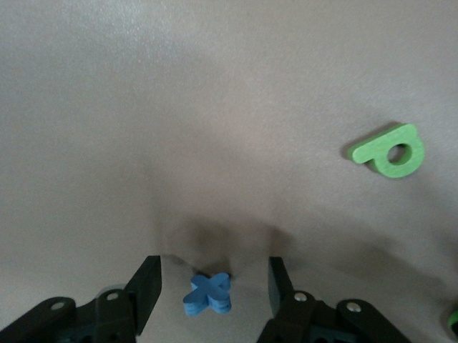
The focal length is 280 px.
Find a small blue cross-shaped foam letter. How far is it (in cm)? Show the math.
Position in the image: (209, 294)
Edges: (186, 295), (229, 292)
Span in the image = √((229 - 186)² + (295 - 292)²) = 43 px
Real span ≈ 2.2 cm
Depth = focal length · real span / span in the image = 280 · 2.2 / 43 = 14.3 cm
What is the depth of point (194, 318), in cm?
16.8
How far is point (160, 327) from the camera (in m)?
0.170
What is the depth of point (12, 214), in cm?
15.8
